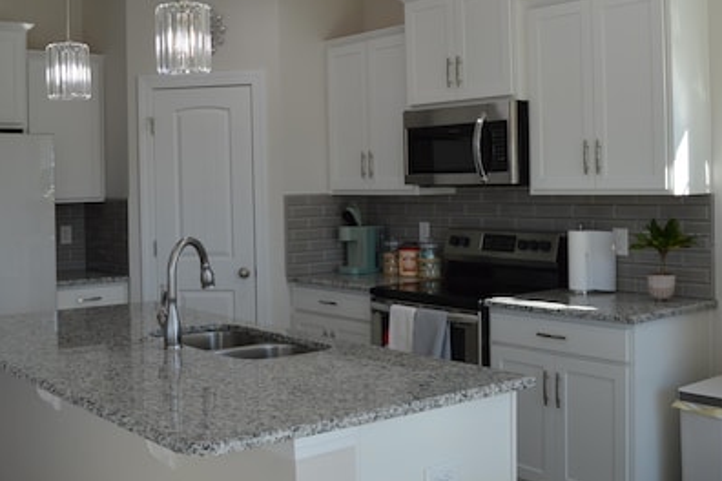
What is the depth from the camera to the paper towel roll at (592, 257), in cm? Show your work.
Edge pixels: (589, 229), (589, 292)
Physical size across the view ≈ 27.8 cm
Size in the image = 292 - 229 = 63 px
Focal length ≈ 950 px
Depth = focal length × physical size / size in the image = 950 × 27.8 / 63 = 419.2 cm
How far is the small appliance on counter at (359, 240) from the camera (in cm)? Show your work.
Edge pixels: (354, 206), (349, 274)
Physical size across the view ≈ 39.1 cm
Size in the image = √((354 - 349)² + (274 - 206)²) = 68 px
Depth = focal length × physical size / size in the image = 950 × 39.1 / 68 = 546.2 cm
